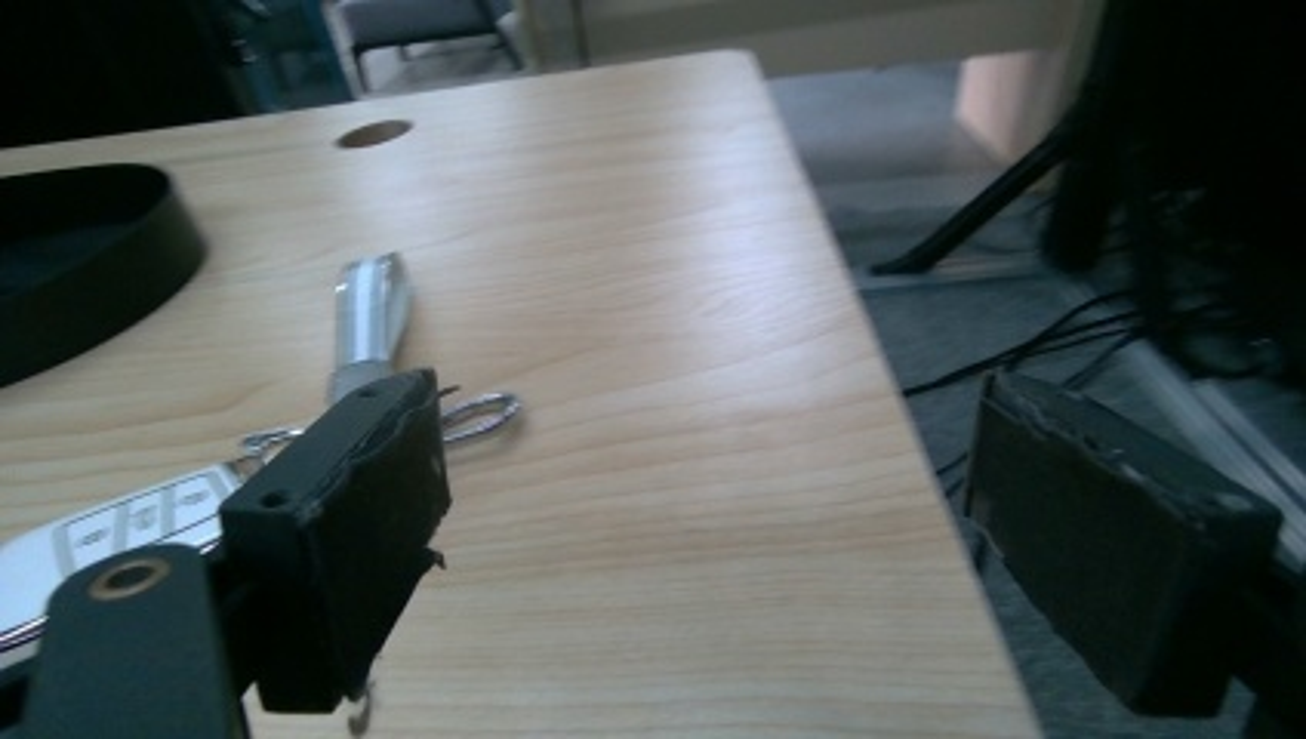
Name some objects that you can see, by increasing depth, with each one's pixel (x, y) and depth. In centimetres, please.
white remote control: [38, 561], 15.4 cm
black round tray: [133, 235], 26.6 cm

